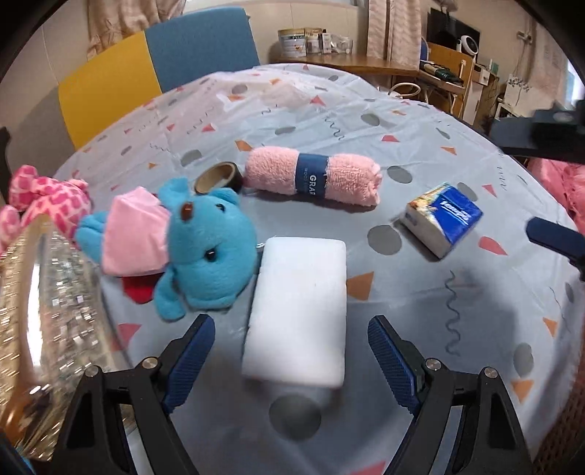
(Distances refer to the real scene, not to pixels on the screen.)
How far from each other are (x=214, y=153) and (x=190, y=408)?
0.884 ft

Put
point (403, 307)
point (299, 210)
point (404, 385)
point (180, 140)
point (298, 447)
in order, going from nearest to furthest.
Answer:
point (404, 385) → point (298, 447) → point (403, 307) → point (299, 210) → point (180, 140)

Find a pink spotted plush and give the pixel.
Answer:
[44, 197]

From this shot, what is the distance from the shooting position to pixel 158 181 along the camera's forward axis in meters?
0.242

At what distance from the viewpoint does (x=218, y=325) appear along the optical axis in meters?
0.140

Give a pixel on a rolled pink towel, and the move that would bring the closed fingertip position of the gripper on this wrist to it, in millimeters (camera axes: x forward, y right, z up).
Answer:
(311, 177), offset (47, 17, 99)

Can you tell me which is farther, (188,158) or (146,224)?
(188,158)

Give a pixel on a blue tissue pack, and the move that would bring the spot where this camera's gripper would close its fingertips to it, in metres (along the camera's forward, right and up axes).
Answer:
(442, 217), offset (0.014, 0.119, 0.064)

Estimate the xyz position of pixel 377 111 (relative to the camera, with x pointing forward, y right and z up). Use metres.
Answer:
(0.299, 0.146, 0.240)

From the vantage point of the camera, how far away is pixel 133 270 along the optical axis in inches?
4.80

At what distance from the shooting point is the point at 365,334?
0.130 meters

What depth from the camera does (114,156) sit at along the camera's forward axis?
333 mm

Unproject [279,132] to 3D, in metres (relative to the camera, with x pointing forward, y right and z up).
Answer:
(0.274, -0.015, 0.168)

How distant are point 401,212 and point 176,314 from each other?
20.2 cm

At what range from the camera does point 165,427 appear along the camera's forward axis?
4.0cm

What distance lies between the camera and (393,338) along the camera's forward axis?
0.085m

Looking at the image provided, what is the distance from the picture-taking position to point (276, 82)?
0.318 meters

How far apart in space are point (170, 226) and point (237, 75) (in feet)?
1.553

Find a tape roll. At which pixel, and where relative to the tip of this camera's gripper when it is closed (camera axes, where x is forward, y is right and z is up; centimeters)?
(218, 177), offset (8.1, -7.4, 11.4)

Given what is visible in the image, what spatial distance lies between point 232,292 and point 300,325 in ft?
0.153

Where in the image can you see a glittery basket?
[44, 311]

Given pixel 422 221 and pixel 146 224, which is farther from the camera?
pixel 422 221

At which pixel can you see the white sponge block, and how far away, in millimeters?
(298, 311), 126 millimeters
